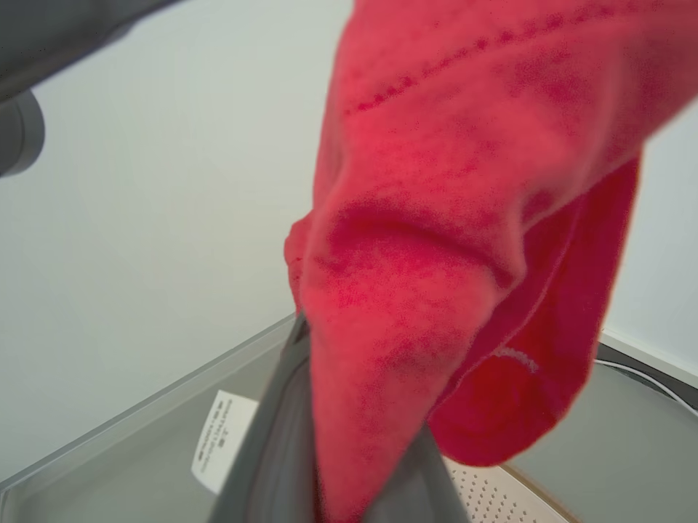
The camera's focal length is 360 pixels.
The estimated depth of the point at (83, 140) from the camera is 42.7 centimeters.
Between the point at (56, 424) and the point at (40, 282), the greater distance from the camera belongs to the point at (56, 424).
A string stretched from the point at (40, 282) to the point at (193, 341) would measure 22.5 centimeters.
The distance between the camera and the point at (193, 341) comes out to 56.8 centimeters.
The picture puts the point at (198, 234) at a depth of 51.7 centimeters.
